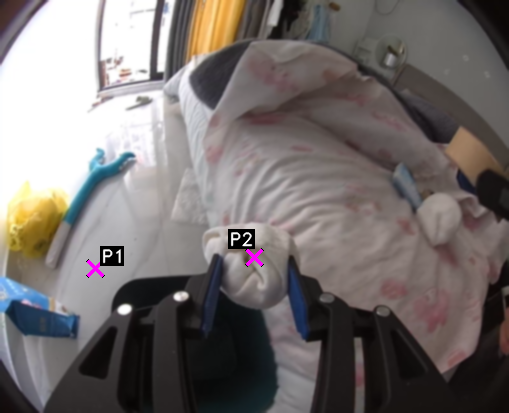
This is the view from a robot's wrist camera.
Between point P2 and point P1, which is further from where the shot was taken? Point P1.
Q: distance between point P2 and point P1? About 63.6 cm.
